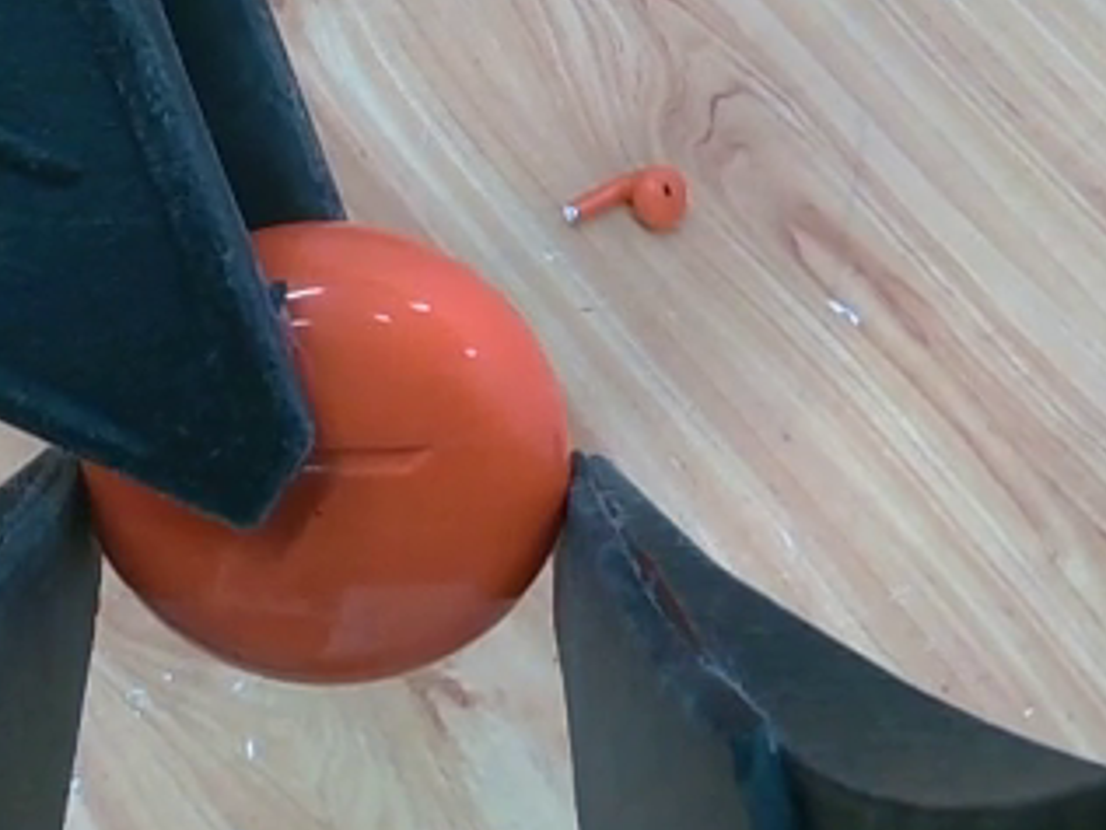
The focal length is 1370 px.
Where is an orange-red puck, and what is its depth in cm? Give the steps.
Pixel: (418, 520)
Endpoints: (216, 654), (486, 283)
Apparent size = sqrt((486 - 216)^2 + (654 - 283)^2) = 459 px
Physical size: about 4.7 cm
Depth = focal length * physical size / apparent size = 1370 * 4.7 / 459 = 14.0 cm
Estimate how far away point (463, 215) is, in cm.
36.8
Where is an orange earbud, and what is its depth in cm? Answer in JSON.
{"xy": [652, 194], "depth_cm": 36.3}
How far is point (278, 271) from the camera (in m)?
0.128
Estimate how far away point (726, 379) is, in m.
0.354
